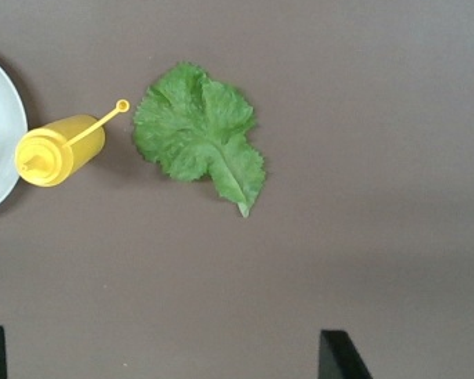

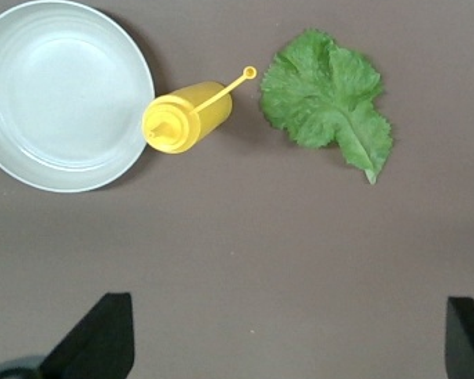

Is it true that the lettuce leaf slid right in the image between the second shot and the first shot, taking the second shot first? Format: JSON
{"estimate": "no"}
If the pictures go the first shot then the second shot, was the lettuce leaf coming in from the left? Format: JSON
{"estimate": "yes"}
